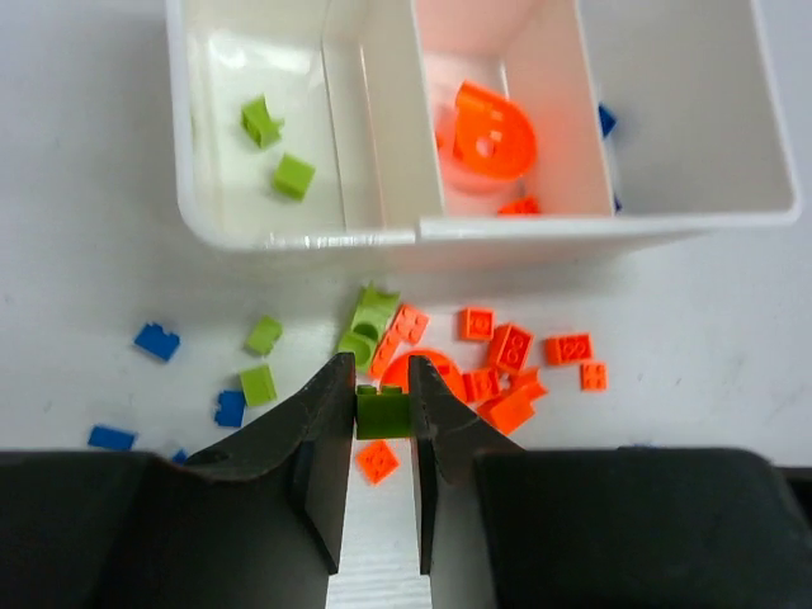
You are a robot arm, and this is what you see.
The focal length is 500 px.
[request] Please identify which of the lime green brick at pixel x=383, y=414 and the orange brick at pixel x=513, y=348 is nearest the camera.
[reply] Pretty sure it's the lime green brick.
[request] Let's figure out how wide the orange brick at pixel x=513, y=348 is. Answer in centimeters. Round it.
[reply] My estimate is 2 cm.
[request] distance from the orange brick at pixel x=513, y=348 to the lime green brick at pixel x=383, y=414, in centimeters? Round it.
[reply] It's about 15 cm.
